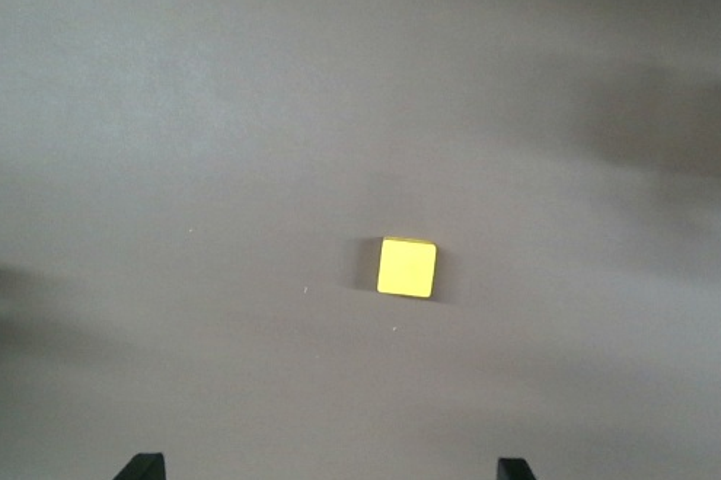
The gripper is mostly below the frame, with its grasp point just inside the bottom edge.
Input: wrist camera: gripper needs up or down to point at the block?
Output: up
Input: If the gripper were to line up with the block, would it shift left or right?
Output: right
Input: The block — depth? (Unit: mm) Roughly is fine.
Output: 516 mm
